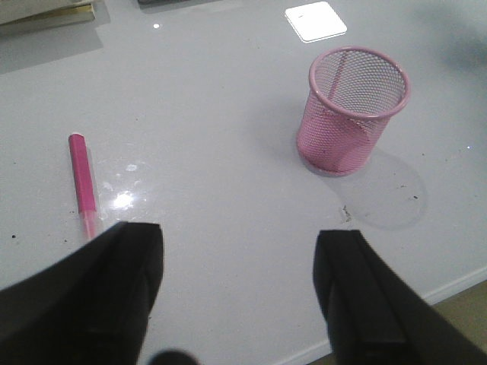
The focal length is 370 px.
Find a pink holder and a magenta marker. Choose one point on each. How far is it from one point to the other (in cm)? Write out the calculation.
Pink holder: at (359, 87), depth: about 37.8 cm
Magenta marker: at (87, 207), depth: about 35.4 cm
Offset in the image plane: about 28.9 cm
Depth offset = 37.8 - 35.4 = 2.4 cm
Total distance = sqrt(offset in the image plane^2 + depth offset^2) = sqrt(28.9^2 + 2.4^2) = 29.0 cm
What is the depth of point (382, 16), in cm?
54.3
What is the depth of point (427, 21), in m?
0.540
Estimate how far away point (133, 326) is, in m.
0.085
